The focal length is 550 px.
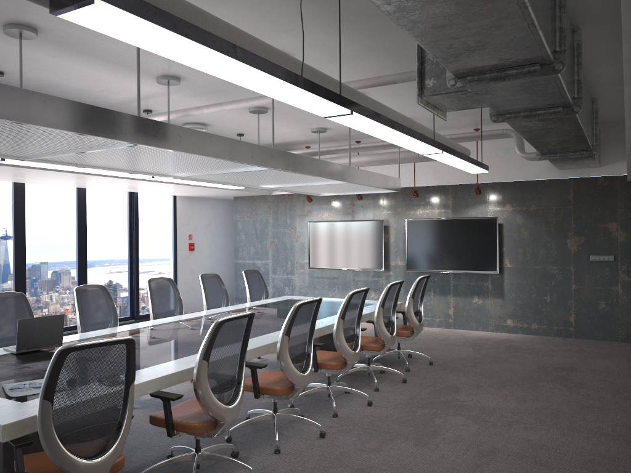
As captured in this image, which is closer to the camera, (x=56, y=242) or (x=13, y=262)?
(x=13, y=262)

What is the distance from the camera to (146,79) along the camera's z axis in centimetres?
582

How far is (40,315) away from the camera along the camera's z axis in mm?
9063

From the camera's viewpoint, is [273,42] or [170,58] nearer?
[170,58]

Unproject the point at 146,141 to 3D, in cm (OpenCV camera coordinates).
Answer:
(-117, -66, 377)

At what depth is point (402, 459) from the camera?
4.04 meters

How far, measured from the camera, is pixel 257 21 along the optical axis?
4.30 metres

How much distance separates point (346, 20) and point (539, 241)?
5971mm

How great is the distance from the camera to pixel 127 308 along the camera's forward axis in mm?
10631

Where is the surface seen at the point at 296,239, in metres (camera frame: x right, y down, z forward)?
(-0.38, 0.07, 11.18)

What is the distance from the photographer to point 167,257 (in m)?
11.5

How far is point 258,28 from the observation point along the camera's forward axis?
4.44 metres

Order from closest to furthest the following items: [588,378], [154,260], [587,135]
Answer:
1. [587,135]
2. [588,378]
3. [154,260]

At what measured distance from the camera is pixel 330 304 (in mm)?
7265

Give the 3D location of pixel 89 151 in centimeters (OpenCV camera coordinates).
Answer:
(-166, -62, 401)

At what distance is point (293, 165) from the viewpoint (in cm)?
543

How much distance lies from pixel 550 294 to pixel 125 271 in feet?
25.2

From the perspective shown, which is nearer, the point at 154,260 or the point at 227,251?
the point at 154,260

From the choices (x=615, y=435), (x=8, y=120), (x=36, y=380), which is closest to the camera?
(x=8, y=120)

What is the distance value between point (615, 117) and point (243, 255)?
24.4 feet

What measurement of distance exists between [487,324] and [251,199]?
5.46 meters

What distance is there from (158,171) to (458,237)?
571 cm

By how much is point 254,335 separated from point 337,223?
18.8 feet
